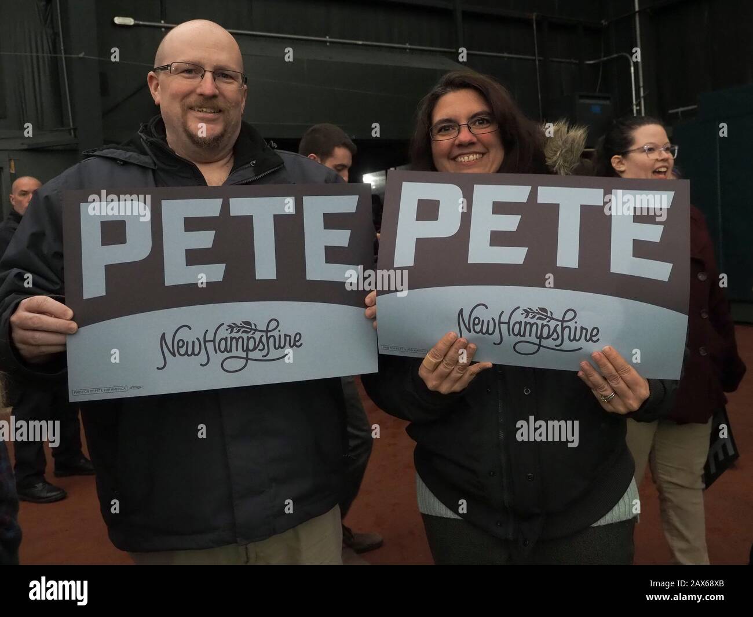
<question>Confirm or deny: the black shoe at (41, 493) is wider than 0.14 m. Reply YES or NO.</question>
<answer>NO</answer>
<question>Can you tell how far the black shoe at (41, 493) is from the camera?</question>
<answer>The depth is 3.96 m.</answer>
